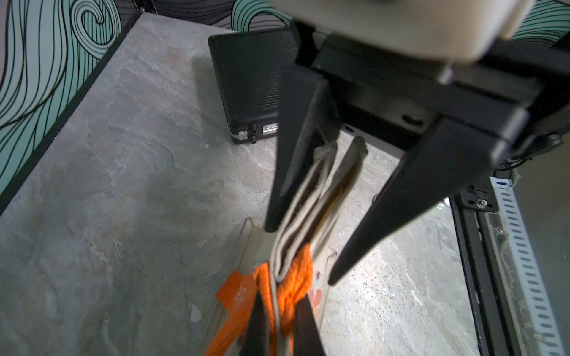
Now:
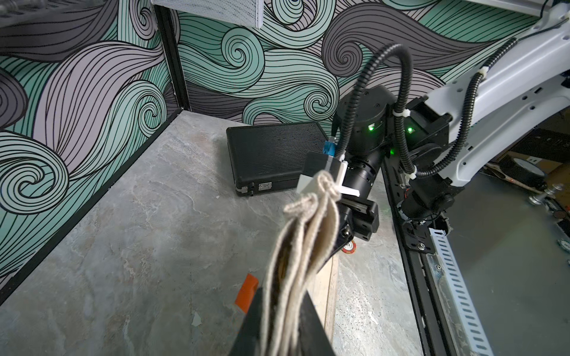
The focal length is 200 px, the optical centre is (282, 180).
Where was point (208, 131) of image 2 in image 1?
[184, 45]
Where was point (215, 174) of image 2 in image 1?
[200, 113]
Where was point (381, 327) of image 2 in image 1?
[426, 309]
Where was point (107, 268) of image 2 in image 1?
[68, 254]
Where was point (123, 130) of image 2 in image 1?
[51, 47]
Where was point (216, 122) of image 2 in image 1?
[194, 31]
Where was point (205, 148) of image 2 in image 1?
[183, 72]
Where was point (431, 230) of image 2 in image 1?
[493, 179]
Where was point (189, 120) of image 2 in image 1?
[155, 29]
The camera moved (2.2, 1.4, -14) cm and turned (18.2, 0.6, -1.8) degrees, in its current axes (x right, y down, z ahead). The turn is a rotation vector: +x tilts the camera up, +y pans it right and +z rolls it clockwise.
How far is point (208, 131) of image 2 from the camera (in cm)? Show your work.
Match in image 1: (184, 45)
Lens distortion: small, but non-square pixels can throw off triangulation
Estimated depth ≈ 64.9 cm
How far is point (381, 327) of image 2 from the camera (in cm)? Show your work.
Match in image 1: (426, 309)
Lens distortion: small, but non-square pixels can throw off triangulation
Estimated depth ≈ 36.3 cm
